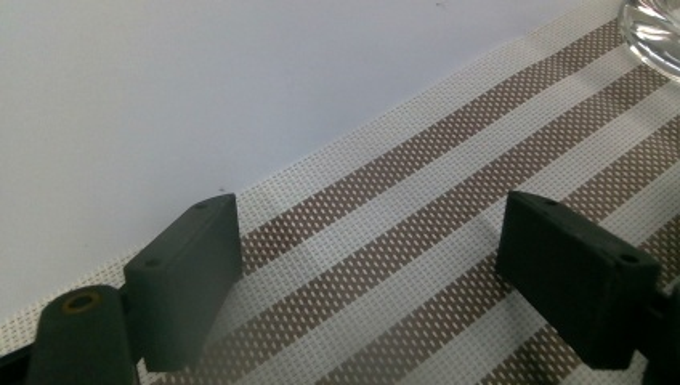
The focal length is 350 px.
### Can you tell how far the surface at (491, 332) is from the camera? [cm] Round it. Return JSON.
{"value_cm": 10}

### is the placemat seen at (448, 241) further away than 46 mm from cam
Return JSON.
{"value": true}

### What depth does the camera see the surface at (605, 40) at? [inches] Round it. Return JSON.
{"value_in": 6}

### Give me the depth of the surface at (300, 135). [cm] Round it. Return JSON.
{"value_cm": 12}

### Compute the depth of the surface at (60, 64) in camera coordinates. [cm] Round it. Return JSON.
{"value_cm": 14}

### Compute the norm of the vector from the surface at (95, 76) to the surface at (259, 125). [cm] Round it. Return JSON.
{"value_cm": 7}

